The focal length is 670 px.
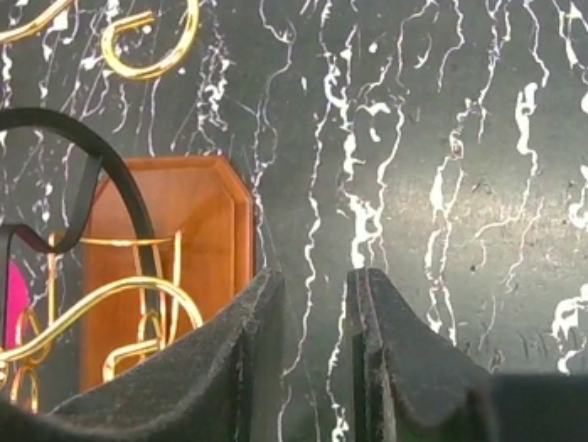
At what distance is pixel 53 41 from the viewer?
0.571 m

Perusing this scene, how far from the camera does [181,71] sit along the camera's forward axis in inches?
21.22

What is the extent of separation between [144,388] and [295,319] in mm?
417

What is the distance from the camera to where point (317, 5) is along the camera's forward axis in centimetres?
51.5

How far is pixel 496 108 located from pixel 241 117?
0.195 m

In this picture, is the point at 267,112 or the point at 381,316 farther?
the point at 267,112

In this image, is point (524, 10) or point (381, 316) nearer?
point (381, 316)

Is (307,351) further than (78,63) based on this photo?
No

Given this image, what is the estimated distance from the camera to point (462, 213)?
474 millimetres

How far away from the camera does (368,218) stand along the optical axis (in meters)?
0.491

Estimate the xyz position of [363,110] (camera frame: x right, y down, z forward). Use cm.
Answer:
(5.3, -8.4, 49.9)

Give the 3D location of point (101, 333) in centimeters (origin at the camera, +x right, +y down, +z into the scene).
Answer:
(-14.6, 8.6, 52.4)

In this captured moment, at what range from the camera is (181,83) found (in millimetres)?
538

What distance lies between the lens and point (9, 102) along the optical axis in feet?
1.890

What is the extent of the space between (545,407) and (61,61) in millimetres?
590

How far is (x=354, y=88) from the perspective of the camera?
50.2cm

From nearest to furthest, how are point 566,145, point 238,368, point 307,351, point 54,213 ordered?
point 238,368
point 566,145
point 307,351
point 54,213

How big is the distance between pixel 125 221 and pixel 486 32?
308mm

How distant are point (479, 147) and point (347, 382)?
0.643 feet

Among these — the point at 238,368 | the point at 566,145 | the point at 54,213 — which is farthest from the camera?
the point at 54,213

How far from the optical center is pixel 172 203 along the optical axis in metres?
0.513

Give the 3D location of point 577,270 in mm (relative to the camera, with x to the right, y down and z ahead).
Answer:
(199, 35, 450)

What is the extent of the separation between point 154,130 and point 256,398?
0.450 m
